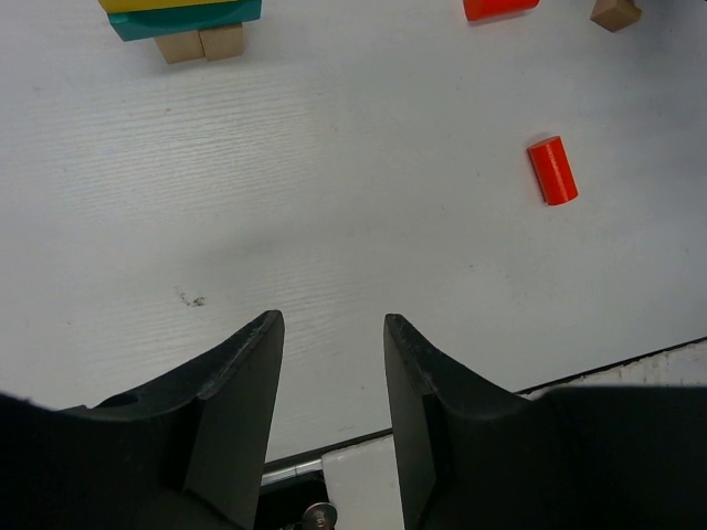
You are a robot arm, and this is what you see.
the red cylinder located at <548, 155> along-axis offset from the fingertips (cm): 20.0
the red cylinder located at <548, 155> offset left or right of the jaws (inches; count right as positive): 6.2
